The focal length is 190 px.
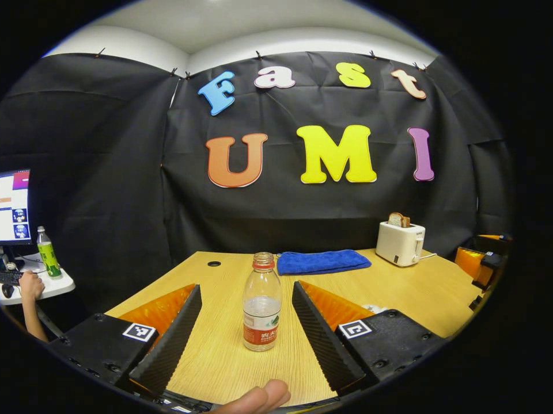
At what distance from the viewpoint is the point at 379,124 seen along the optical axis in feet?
2.299

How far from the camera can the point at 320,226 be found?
737 millimetres

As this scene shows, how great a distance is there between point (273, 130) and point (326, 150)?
0.844 feet

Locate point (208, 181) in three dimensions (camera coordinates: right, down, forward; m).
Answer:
(-0.302, -0.129, 0.776)

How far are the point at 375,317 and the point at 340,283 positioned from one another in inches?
18.30

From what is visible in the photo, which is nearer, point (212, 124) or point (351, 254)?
point (351, 254)

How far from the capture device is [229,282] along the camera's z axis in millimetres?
486

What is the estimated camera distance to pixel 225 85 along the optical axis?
0.805 meters

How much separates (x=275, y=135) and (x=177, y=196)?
559mm

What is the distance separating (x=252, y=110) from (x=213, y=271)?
2.725ft

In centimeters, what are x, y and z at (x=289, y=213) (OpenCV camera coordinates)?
(5.3, 2.7, 74.1)

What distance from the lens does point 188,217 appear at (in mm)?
804

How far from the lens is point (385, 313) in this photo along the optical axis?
7.7cm

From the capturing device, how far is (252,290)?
210mm

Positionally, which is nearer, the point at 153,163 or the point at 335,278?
the point at 335,278

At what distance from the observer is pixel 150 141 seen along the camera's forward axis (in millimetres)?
686

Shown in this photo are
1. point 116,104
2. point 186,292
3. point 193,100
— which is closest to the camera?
point 186,292

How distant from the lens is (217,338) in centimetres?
23.9

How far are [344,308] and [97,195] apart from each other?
0.837 m

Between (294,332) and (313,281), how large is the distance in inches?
9.71

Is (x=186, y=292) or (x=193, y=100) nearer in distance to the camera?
(x=186, y=292)

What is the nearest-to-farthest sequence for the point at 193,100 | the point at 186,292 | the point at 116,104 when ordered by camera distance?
1. the point at 186,292
2. the point at 116,104
3. the point at 193,100

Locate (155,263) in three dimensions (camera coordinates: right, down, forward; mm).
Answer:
(-551, 301, 680)
